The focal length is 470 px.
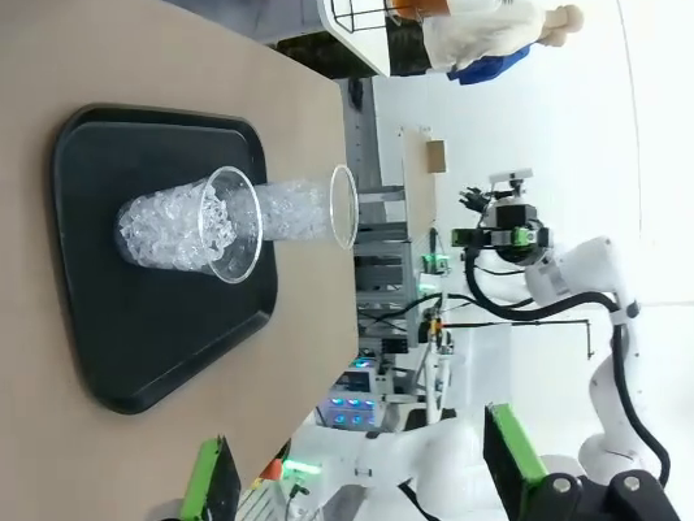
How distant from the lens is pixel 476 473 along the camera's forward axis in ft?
2.52

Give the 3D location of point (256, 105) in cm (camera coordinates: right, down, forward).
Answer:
(-12.0, -20.7, 59.6)

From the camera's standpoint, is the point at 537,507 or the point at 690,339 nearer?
the point at 537,507

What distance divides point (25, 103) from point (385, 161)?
363.3cm

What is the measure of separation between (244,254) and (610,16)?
3.73 meters

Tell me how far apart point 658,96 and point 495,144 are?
1367 mm

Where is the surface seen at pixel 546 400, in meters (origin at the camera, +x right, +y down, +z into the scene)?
(1.726, 1.192, 3.667)

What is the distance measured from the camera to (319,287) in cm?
82.1

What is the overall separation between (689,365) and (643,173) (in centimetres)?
160.0

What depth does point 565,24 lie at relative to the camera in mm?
1881

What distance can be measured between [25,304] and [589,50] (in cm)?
376.5

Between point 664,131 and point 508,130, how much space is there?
1.24 meters

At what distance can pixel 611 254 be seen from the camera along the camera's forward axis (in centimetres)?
64.0

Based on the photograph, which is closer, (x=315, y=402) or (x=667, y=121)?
(x=315, y=402)

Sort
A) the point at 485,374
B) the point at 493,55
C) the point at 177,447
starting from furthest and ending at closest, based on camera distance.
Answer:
the point at 485,374, the point at 493,55, the point at 177,447

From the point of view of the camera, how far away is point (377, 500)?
105.77 inches

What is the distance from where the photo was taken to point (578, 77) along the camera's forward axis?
10.050 feet

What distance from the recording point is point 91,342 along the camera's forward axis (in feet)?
1.13

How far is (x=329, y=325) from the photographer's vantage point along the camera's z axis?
34.28 inches

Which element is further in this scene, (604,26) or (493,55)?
(604,26)

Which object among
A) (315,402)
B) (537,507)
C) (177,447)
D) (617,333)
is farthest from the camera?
(315,402)

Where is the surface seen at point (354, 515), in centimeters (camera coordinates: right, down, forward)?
(3.7, 158.3, 262.3)

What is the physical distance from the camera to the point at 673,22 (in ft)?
8.66
